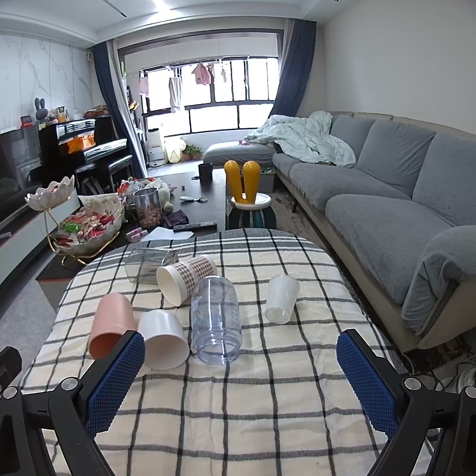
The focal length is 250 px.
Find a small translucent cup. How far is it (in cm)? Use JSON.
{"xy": [282, 298], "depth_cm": 36.0}
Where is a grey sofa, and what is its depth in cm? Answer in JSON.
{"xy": [415, 213], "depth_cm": 91.3}
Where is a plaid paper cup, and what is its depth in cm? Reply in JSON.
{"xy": [185, 274], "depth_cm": 39.4}
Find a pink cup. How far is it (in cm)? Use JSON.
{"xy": [112, 322], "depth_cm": 29.0}
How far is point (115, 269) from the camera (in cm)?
51.2
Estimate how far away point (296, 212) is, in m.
1.924
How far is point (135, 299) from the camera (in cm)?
42.8
